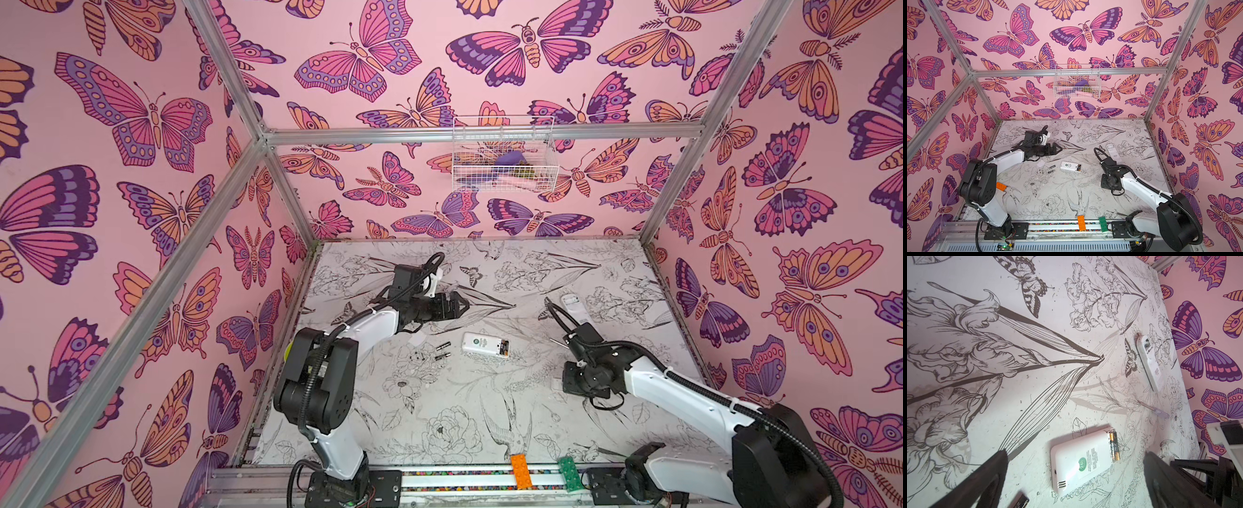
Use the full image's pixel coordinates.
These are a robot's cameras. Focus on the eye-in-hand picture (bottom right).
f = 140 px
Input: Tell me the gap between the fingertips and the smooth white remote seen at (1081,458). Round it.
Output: 11 cm
